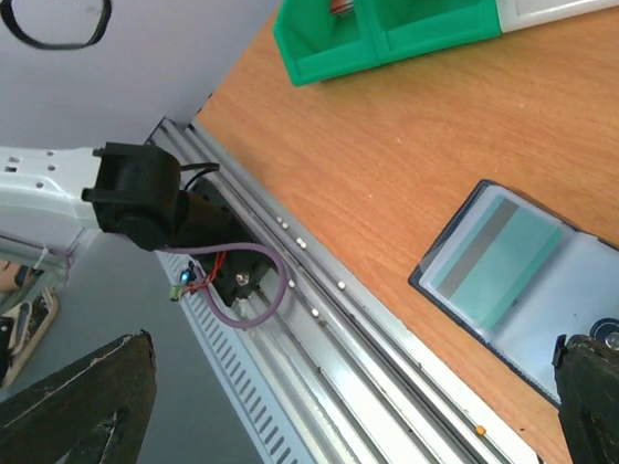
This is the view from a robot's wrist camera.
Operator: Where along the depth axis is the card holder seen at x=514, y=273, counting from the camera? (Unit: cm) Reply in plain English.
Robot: In camera coordinates, the card holder seen at x=514, y=273 has a depth of 29.6 cm.
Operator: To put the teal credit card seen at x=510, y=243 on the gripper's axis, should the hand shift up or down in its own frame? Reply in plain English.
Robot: For pointing at the teal credit card seen at x=510, y=243, the required vertical shift in the gripper's frame is down.
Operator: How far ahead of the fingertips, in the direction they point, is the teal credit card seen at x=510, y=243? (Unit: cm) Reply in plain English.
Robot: Depth-wise, along the approach, the teal credit card seen at x=510, y=243 lies in front of the fingers by 19.1 cm.
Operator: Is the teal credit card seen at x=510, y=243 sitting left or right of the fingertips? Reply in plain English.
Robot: From the hand's current position, the teal credit card seen at x=510, y=243 is to the right.
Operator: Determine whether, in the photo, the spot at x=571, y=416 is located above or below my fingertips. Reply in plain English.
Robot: In the photo, the spot at x=571, y=416 is below the fingertips.
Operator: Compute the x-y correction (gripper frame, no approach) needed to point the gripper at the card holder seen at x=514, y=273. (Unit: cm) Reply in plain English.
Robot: The sideways and vertical offset from the gripper's axis to the card holder seen at x=514, y=273 is 11.0 cm to the right and 9.9 cm down.
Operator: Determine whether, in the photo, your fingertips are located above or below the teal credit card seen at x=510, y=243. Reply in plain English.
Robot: In the photo, the fingertips are below the teal credit card seen at x=510, y=243.
